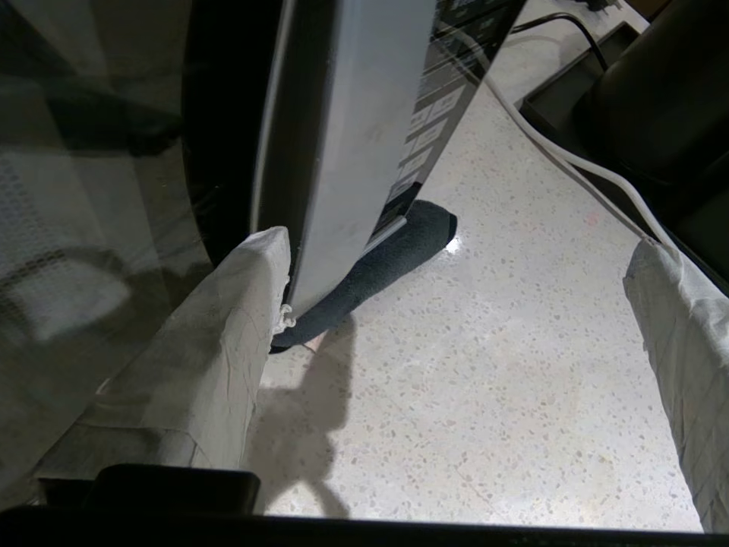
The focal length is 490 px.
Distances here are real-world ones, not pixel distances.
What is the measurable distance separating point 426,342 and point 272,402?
0.101 metres

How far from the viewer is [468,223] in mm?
365

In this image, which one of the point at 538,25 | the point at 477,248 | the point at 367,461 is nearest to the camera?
the point at 367,461

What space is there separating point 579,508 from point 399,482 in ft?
0.375

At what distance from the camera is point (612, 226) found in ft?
1.320

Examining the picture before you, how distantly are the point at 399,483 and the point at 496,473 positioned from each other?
60mm

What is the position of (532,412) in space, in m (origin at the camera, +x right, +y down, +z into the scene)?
(0.109, 0.090, 0.308)

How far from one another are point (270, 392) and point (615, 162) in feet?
1.196

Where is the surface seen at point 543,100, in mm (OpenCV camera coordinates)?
(171, -166, 453)

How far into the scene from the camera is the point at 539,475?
0.948ft

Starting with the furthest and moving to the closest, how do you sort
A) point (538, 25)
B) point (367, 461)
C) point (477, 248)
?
point (538, 25) > point (477, 248) > point (367, 461)

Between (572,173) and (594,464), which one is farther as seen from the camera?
(572,173)

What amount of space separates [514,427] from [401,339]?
0.090m

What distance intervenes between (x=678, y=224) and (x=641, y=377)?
155 mm

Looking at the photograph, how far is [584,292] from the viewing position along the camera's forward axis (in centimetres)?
36.2

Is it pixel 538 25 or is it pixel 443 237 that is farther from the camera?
pixel 538 25

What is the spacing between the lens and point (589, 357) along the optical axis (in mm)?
337

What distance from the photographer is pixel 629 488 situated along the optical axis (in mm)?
298

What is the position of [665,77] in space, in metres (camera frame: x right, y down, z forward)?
(0.242, -0.159, 0.370)

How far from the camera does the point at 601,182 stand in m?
0.418

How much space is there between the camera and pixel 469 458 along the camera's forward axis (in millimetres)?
285

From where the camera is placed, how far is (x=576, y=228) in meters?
0.391

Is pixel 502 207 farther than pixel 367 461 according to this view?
Yes
